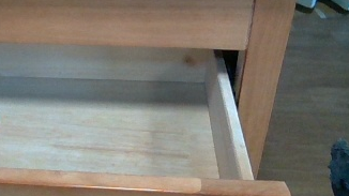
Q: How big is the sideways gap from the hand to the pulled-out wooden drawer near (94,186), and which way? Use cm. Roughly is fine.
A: That's 2 centimeters left.
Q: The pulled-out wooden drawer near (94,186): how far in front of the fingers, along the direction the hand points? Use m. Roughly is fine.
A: Around 0.12 meters forward.
